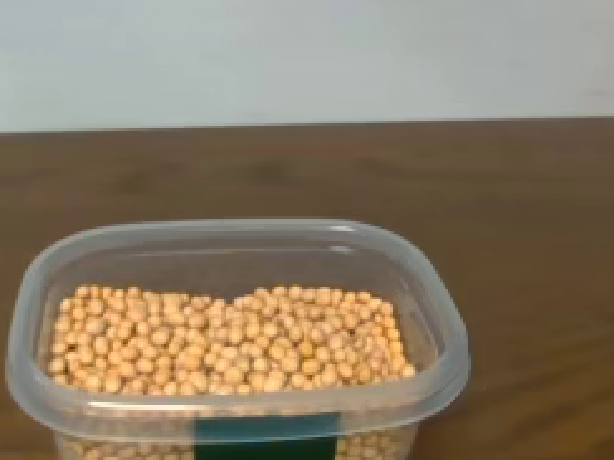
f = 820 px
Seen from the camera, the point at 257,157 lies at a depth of twenty-three inches.
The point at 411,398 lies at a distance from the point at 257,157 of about thirteen inches.
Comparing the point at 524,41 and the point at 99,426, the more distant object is the point at 524,41.
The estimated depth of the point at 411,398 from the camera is ten inches.
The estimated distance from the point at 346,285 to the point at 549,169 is eleven inches.
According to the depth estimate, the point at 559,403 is fourteen inches from the camera.
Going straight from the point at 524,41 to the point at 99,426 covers nineteen inches.
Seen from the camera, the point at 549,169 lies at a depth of twenty-three inches.
